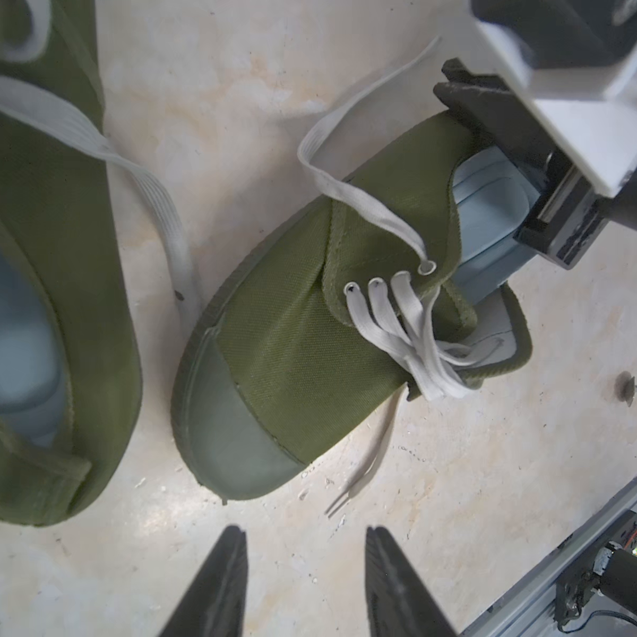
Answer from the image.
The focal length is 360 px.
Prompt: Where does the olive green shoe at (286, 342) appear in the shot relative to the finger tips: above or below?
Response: above

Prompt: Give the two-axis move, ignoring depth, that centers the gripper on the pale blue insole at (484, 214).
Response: right by 0.090 m, up by 0.060 m

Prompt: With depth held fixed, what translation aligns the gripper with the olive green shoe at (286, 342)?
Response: left by 0.004 m, up by 0.012 m

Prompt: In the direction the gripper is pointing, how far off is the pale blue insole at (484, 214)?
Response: 0.113 m

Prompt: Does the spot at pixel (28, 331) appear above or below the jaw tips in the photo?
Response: above

